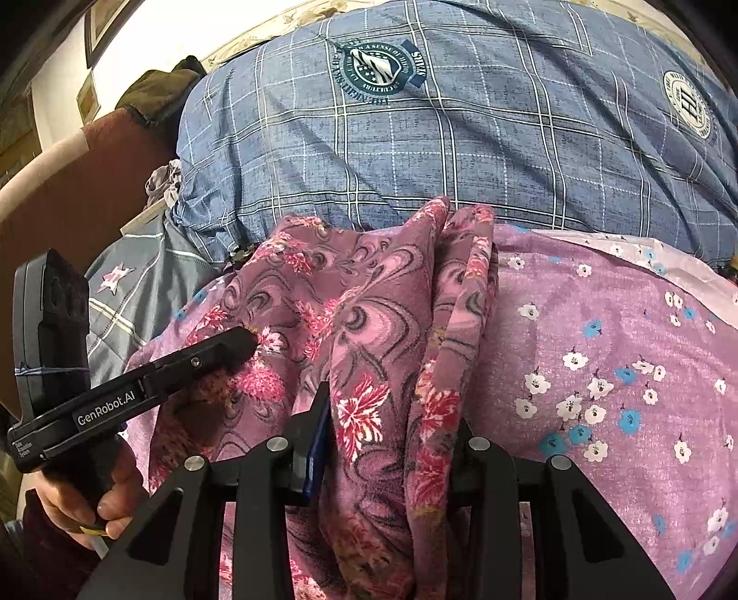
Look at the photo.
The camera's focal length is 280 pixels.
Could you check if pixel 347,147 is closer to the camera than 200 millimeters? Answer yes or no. no
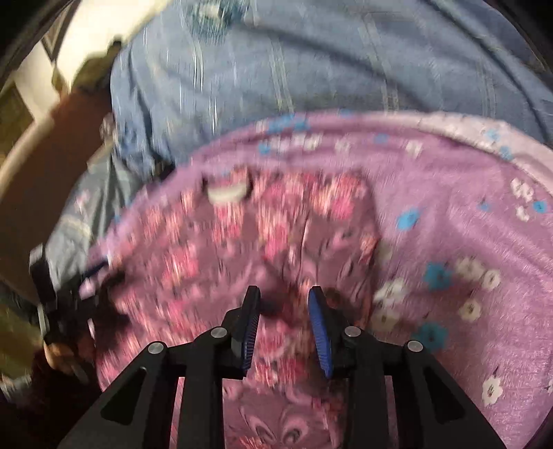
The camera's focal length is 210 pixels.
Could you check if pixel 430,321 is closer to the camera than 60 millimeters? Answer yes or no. no
